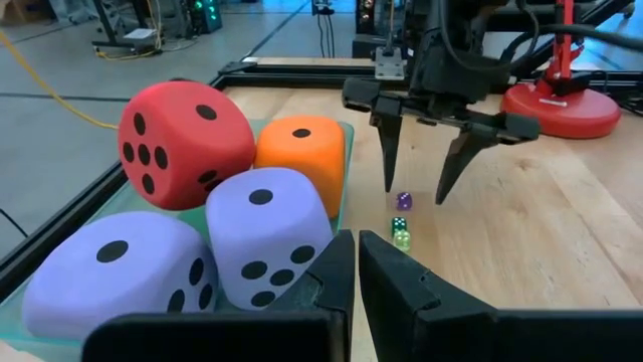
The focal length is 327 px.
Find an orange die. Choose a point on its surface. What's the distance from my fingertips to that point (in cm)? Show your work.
Where the fingertips would meet: at (354, 241), depth ≈ 11.0 cm
Orange die: at (302, 151), depth ≈ 27.4 cm
Forward = object depth - fingertip depth = 27.4 - 11.0 = 16.4 cm
Right of the fingertips ≈ -2.9 cm
Down from the fingertips ≈ -4.7 cm
Distance = √(forward² + right² + down²) = √(16.4² + (-2.9)² + (-4.7)²) = 17.3 cm
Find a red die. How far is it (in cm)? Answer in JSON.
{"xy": [184, 140], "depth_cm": 22.9}
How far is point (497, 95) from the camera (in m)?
0.541
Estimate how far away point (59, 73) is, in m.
3.198
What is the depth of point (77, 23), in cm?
477.6
